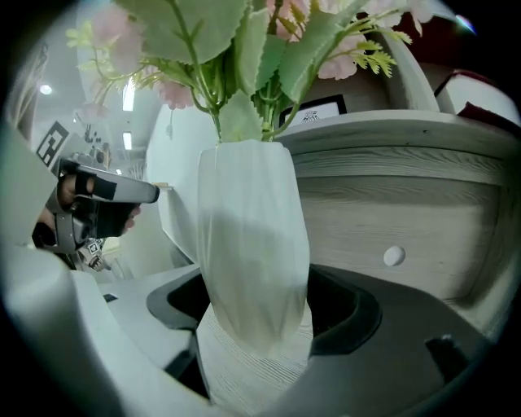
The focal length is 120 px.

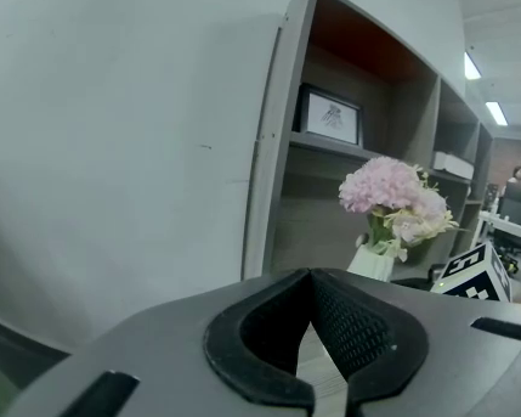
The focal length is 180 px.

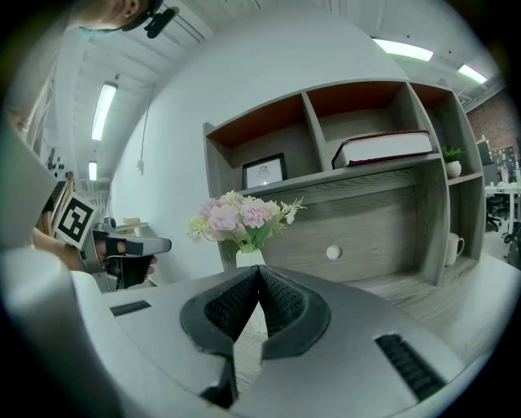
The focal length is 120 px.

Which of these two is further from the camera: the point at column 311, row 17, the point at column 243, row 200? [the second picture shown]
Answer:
the point at column 243, row 200
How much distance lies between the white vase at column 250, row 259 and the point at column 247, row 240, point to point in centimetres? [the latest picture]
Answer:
around 4.2 cm
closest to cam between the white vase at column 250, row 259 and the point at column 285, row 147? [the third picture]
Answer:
the white vase at column 250, row 259
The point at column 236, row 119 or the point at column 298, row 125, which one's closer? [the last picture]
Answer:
the point at column 236, row 119
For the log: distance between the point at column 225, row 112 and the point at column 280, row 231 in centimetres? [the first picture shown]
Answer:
around 9.8 cm
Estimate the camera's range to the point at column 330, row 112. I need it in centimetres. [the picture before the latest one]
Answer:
around 30.3 cm
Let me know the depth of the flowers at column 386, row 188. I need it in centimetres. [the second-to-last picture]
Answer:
around 14.0 cm
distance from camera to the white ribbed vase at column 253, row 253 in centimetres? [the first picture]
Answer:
around 7.6 cm
